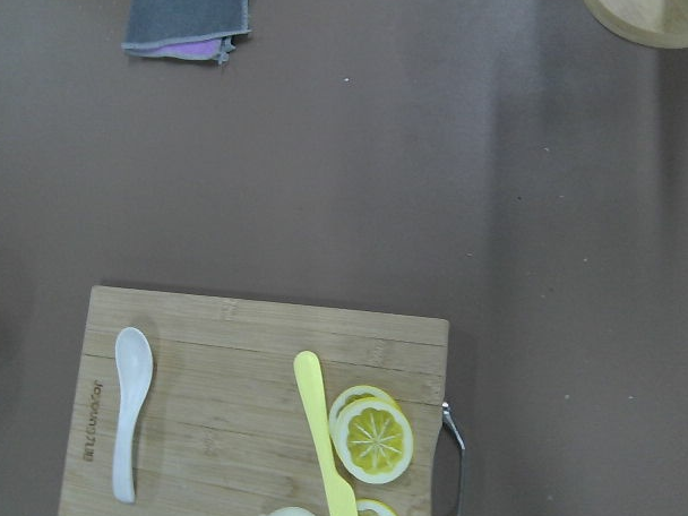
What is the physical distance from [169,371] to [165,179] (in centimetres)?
18.1

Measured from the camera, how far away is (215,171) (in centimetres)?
49.0

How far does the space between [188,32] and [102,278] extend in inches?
9.92

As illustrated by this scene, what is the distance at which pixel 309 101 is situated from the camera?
1.554 ft

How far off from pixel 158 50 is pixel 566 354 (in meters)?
0.461

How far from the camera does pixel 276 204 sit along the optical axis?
1.536 feet

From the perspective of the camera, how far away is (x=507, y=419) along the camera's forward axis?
1.291 ft

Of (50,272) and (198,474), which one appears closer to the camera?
(198,474)

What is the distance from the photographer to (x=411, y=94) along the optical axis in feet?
1.472

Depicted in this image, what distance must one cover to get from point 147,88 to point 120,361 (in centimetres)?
26.7

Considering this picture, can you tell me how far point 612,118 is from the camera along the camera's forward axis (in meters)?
0.403

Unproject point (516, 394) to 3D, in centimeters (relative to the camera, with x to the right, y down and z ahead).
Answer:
(13.0, 10.3, 39.4)

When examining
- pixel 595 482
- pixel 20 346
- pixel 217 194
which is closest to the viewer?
pixel 595 482

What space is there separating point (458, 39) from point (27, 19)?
0.472m

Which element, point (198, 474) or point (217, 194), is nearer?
point (198, 474)

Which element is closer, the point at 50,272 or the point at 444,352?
the point at 444,352

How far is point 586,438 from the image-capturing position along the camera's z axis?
0.378m

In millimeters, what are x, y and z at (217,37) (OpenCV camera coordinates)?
(-120, -209, 497)

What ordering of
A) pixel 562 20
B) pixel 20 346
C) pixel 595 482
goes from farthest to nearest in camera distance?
pixel 20 346
pixel 562 20
pixel 595 482

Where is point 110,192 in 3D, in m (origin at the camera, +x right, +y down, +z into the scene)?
(-0.230, -0.064, 0.517)

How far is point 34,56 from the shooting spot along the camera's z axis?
0.567 metres

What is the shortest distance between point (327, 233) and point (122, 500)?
285mm

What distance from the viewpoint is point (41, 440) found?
0.500 m
